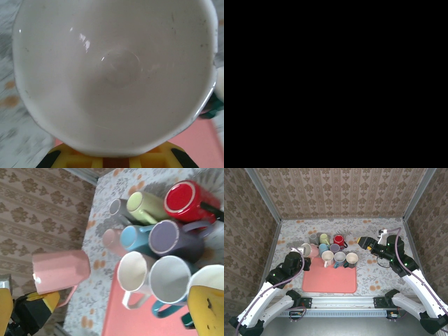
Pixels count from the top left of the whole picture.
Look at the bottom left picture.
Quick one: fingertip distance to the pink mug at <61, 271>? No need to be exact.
The pink mug at <61, 271> is 265 millimeters away.
